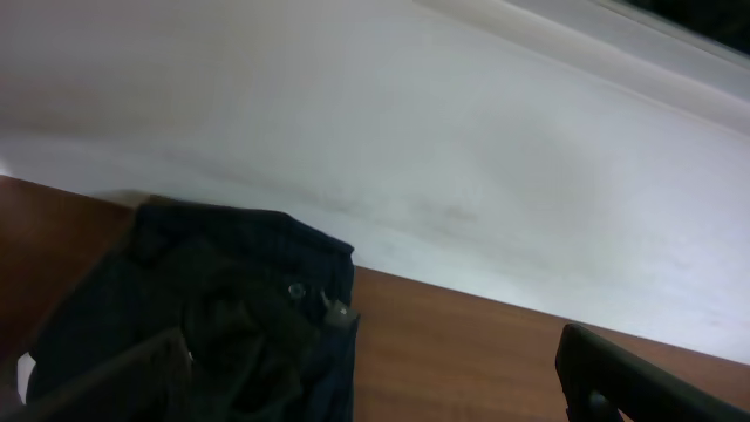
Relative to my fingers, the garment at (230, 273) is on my left.
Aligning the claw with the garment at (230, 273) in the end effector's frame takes 6 in to the left and 6 in down.
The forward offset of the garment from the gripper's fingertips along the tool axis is 9 in.
